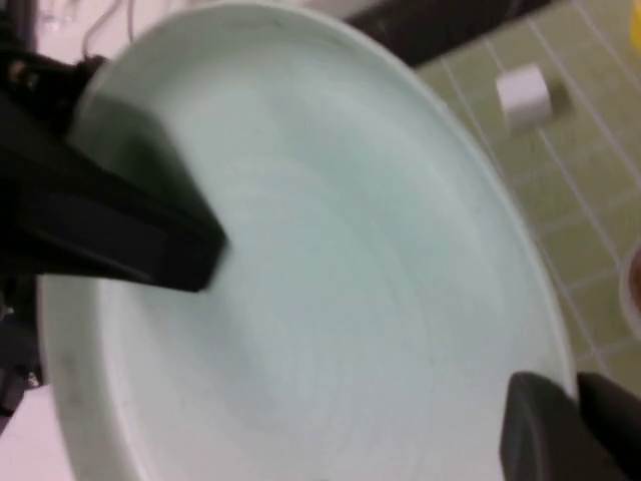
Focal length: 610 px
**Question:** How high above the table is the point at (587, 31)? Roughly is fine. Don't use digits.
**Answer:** Zero millimetres.

